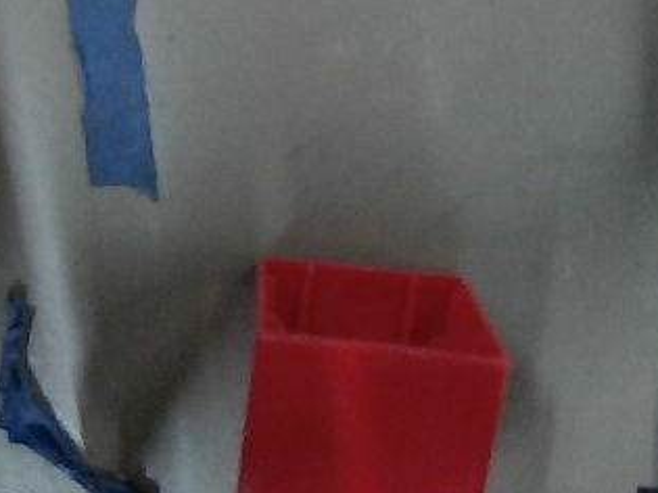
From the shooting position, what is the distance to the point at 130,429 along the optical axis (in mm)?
157

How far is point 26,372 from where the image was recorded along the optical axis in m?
0.152

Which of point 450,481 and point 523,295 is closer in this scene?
point 450,481

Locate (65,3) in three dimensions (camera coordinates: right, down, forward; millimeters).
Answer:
(-38, -35, 135)

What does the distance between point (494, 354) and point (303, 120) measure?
44 mm

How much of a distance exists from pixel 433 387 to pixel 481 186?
0.123 ft

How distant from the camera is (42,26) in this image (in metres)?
0.136

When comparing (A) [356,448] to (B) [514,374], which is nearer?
(A) [356,448]

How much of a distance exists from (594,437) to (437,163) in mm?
52

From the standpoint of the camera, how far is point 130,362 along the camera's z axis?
15.3 cm

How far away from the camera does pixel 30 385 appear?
0.502 ft

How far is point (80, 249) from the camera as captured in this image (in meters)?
0.147

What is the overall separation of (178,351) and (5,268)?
1.17 inches

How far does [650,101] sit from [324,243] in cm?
5.2

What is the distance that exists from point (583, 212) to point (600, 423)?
0.115 feet

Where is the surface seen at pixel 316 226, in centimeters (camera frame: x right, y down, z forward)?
(-0.2, -0.3, 14.7)

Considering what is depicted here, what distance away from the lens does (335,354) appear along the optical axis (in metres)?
0.120

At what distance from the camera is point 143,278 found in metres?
0.149

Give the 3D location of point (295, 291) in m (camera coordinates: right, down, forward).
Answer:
(-0.005, 0.006, 0.141)

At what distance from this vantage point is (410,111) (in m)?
0.142
